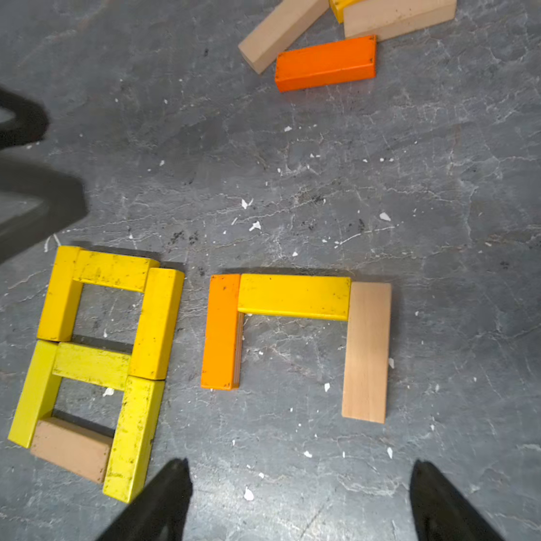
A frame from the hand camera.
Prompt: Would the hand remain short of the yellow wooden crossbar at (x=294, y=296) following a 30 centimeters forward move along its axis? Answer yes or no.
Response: No.

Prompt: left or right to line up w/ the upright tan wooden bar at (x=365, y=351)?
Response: right

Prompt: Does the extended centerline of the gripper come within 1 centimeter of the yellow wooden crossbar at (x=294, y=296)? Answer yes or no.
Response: No.

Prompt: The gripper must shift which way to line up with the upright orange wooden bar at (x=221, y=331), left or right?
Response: left

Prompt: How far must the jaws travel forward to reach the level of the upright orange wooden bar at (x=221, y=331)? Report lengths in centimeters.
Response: 16.0

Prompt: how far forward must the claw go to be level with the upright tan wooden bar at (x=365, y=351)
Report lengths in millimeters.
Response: 124

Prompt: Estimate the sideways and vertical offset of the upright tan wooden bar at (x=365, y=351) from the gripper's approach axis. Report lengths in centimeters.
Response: 4.1 to the right; 5.0 down

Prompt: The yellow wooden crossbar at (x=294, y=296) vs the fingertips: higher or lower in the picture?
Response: Higher.

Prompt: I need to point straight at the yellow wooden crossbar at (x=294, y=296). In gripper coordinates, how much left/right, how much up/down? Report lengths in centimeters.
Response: 1.0 to the left; 2.9 down

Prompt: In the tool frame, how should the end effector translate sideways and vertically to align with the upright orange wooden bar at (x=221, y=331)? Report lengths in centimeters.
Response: 7.0 to the left; 5.8 down

